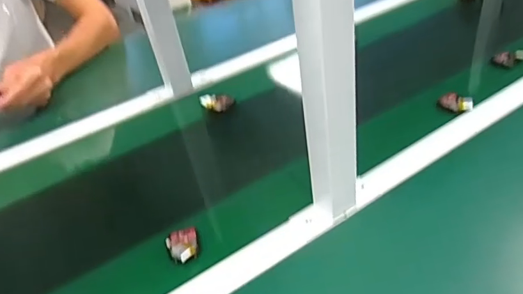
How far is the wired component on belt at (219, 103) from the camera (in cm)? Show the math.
Opposite edges: (199, 101), (235, 102)
Actual size: about 6.1 cm
Apparent size = sqrt((235 - 199)^2 + (102 - 101)^2) = 36 px
Focal length: about 450 px
Depth = focal length * actual size / apparent size = 450 * 6.1 / 36 = 76.2 cm
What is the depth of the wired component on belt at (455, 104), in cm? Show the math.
Opposite edges: (438, 98), (472, 109)
Actual size: about 5.7 cm
Apparent size = sqrt((472 - 438)^2 + (109 - 98)^2) = 36 px
Depth = focal length * actual size / apparent size = 450 * 5.7 / 36 = 71.2 cm
